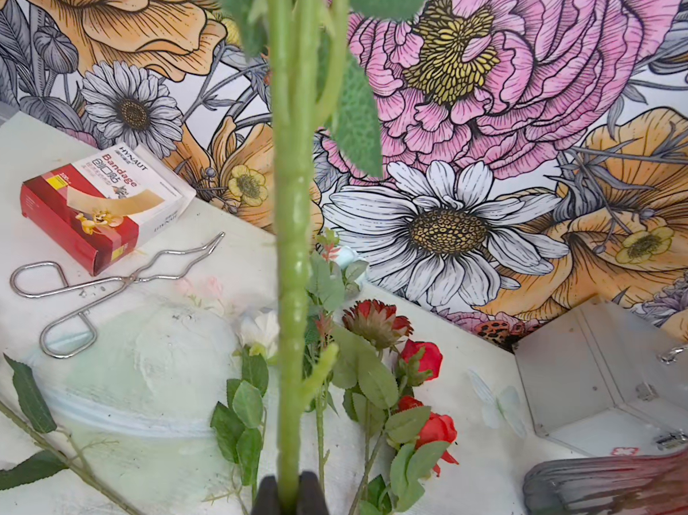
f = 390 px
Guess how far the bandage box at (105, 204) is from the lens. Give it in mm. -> That's 387 mm.
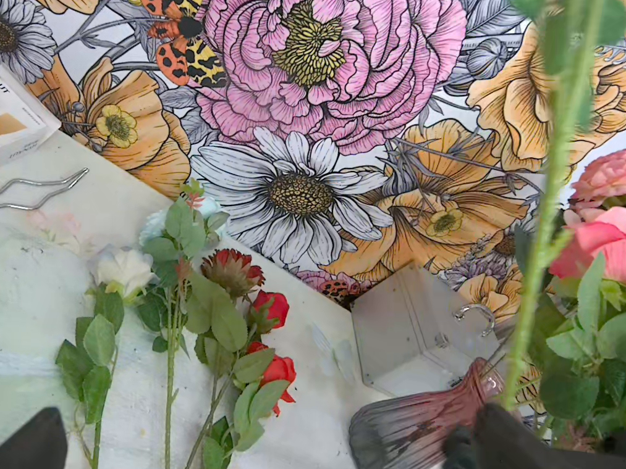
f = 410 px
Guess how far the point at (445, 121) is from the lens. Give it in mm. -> That's 595 mm.
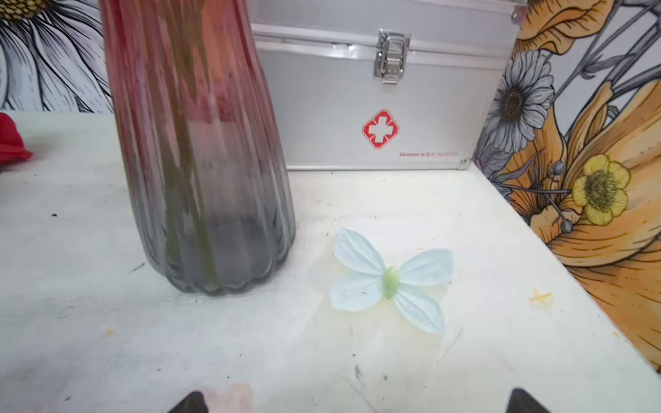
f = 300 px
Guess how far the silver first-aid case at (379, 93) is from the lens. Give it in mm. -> That's 305 mm.
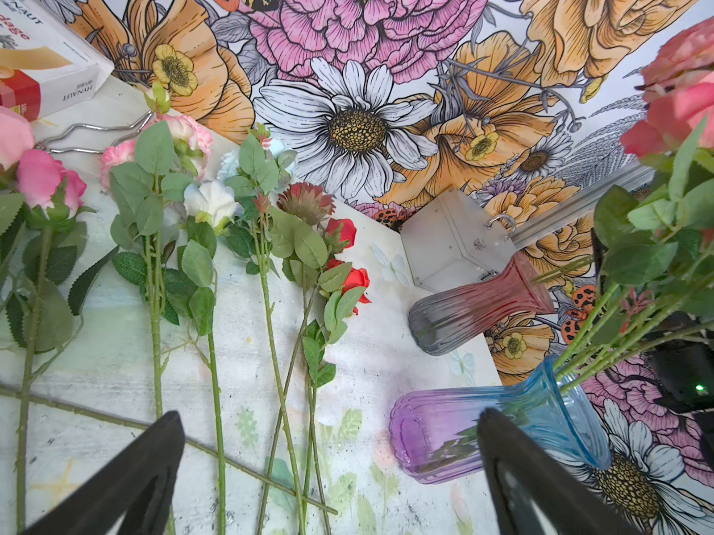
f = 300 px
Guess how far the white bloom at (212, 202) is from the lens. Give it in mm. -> That's 329 mm.
